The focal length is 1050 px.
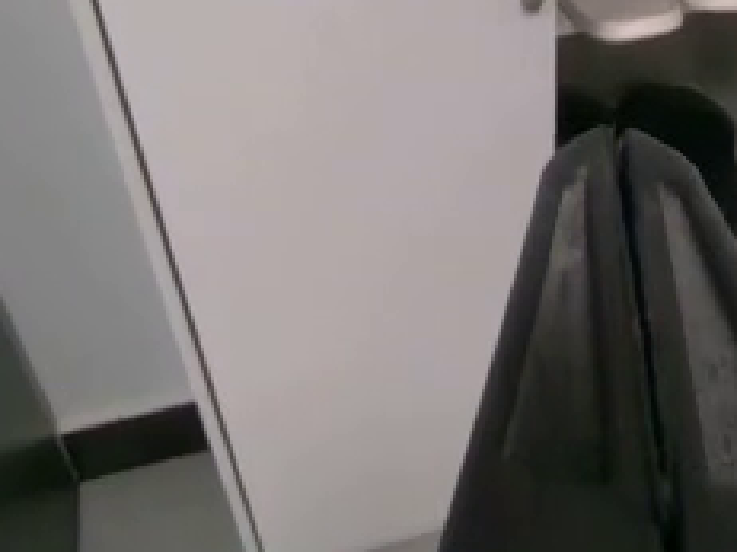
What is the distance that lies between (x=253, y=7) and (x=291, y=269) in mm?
171

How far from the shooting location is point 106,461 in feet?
3.587

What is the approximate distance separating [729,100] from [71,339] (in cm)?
61.5

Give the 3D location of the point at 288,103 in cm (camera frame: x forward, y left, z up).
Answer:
(56.6, 4.1, 9.2)

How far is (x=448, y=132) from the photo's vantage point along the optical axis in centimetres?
59.5

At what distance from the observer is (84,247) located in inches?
36.37

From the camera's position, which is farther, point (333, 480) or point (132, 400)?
point (132, 400)

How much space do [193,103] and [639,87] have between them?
457 millimetres

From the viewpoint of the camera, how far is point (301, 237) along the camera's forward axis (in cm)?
62.4

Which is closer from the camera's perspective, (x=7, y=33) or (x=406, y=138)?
(x=406, y=138)

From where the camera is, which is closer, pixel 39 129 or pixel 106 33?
pixel 106 33

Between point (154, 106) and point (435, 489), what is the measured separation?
38.9 cm

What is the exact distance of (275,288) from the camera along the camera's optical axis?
0.646 m

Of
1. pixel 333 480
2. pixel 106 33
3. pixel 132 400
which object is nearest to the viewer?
pixel 106 33

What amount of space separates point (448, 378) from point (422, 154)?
18.8 cm

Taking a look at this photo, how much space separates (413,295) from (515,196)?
9.6 centimetres

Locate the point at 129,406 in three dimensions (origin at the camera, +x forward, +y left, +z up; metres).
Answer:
(1.051, 0.223, -0.123)

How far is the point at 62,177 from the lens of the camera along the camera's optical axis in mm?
876

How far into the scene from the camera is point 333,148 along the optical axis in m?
0.588

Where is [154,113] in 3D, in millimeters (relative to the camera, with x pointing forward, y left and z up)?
(556, 108, 84)

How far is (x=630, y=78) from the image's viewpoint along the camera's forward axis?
2.891ft

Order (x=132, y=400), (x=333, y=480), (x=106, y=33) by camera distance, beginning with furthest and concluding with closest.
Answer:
(x=132, y=400), (x=333, y=480), (x=106, y=33)

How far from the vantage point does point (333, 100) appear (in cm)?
56.9
